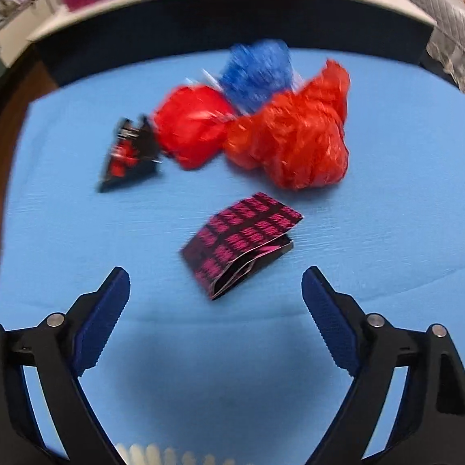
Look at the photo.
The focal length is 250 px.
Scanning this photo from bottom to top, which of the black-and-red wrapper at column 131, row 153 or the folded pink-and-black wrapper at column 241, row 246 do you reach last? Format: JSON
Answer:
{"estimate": "the black-and-red wrapper"}
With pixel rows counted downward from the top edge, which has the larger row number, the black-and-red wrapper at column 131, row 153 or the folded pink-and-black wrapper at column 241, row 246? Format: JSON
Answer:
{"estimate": "the folded pink-and-black wrapper"}
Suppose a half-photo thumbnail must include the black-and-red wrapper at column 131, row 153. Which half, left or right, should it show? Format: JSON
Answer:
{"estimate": "left"}
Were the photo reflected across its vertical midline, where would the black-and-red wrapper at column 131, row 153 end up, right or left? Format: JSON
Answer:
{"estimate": "right"}
